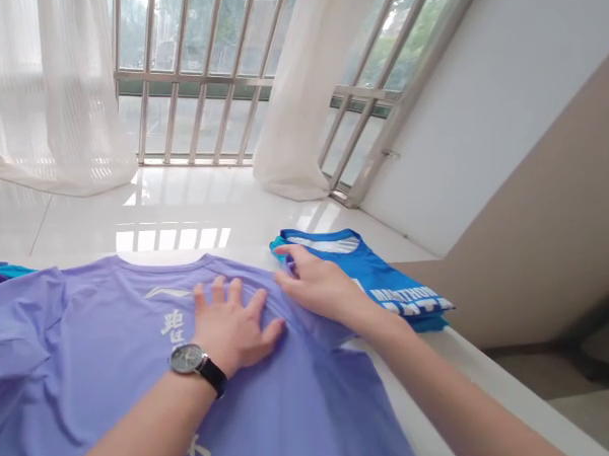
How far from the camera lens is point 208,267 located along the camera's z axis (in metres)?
0.555

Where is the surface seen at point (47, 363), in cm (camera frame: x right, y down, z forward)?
(-27.9, 21.5, 32.2)

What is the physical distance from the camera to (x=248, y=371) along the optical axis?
42.3 centimetres

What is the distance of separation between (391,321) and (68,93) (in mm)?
992

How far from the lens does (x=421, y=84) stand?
0.868 m

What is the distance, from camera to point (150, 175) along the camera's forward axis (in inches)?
43.66

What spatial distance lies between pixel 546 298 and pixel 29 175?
1.572m

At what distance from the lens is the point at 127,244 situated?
136.0cm

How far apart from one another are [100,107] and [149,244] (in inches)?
35.38

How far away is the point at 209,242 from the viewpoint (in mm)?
1571

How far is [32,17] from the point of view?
49.2 cm

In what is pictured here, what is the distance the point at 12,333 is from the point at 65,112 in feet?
2.712

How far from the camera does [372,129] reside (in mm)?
1080

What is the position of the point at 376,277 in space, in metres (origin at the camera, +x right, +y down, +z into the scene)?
(0.093, 0.092, 0.593)

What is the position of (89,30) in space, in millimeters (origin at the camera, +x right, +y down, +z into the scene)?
(-526, -696, 600)

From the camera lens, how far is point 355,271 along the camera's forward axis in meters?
0.583

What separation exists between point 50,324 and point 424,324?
0.523 m
